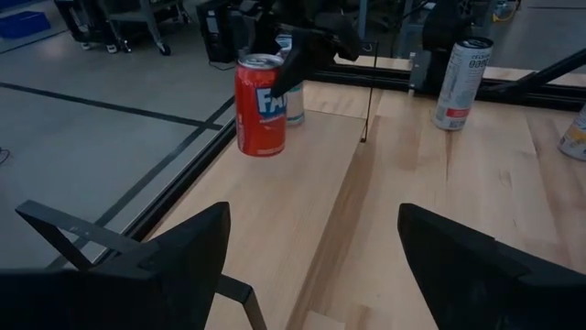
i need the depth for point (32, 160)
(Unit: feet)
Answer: 6.9 ft
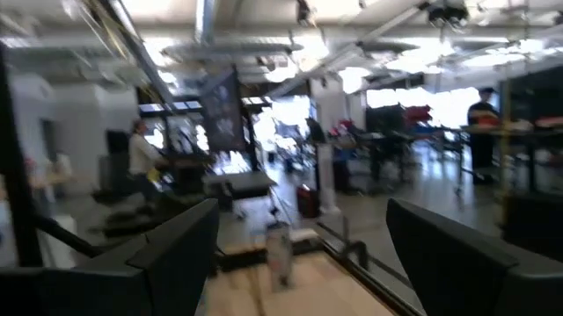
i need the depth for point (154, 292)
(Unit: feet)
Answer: 0.2 ft
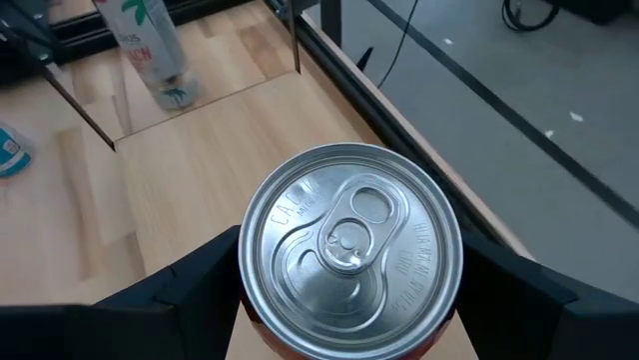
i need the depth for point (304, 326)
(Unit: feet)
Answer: 0.2 ft
